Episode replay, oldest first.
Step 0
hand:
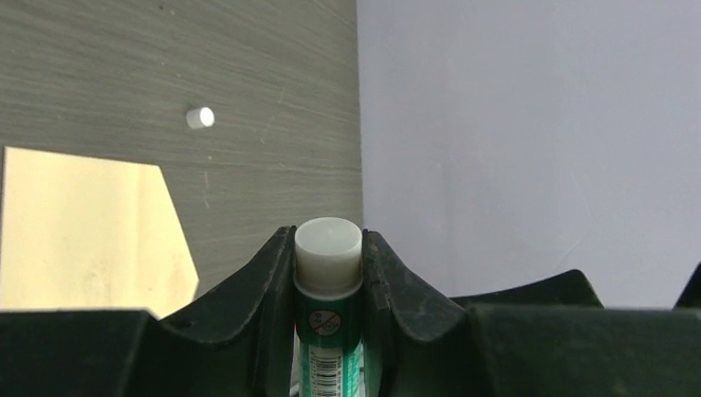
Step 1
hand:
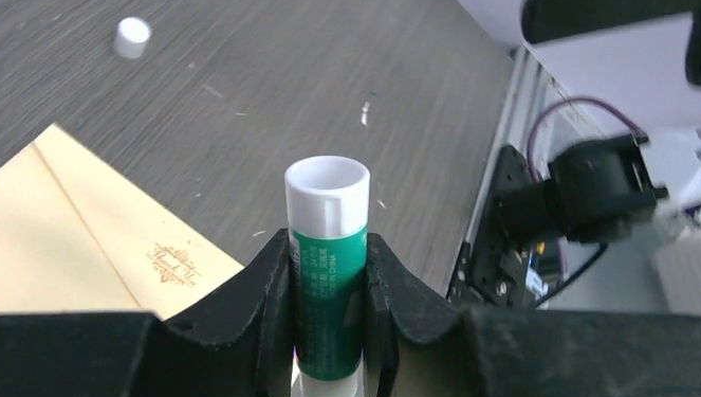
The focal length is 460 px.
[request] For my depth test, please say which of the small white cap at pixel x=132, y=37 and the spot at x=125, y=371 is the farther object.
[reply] small white cap at pixel x=132, y=37
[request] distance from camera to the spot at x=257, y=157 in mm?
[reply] 347
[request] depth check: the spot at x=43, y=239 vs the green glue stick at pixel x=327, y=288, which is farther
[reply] spot at x=43, y=239
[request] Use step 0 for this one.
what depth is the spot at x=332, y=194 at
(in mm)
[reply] 726
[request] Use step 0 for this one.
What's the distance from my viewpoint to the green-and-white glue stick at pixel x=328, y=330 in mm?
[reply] 122
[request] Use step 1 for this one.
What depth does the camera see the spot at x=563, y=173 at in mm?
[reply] 408
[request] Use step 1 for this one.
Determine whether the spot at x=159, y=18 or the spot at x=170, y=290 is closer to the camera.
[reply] spot at x=170, y=290
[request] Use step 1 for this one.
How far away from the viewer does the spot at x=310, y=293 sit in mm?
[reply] 113
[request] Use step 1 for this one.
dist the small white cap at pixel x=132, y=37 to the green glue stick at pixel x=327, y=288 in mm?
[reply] 266
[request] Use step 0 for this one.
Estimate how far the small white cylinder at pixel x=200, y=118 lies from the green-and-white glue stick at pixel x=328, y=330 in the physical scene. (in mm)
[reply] 383
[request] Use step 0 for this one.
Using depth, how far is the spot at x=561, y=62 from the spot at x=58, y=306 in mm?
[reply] 721
